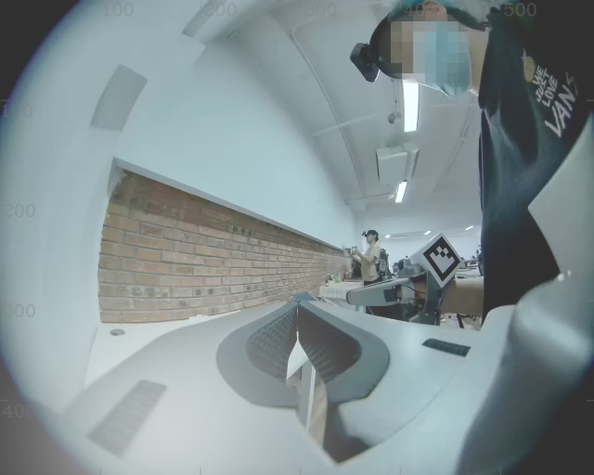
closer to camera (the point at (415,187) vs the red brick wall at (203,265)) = red brick wall at (203,265)
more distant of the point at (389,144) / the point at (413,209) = point at (413,209)
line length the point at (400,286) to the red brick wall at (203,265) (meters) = 0.90
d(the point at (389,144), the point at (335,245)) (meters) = 2.33
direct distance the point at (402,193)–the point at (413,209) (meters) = 1.24
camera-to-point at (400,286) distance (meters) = 0.17
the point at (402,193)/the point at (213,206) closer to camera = point at (213,206)
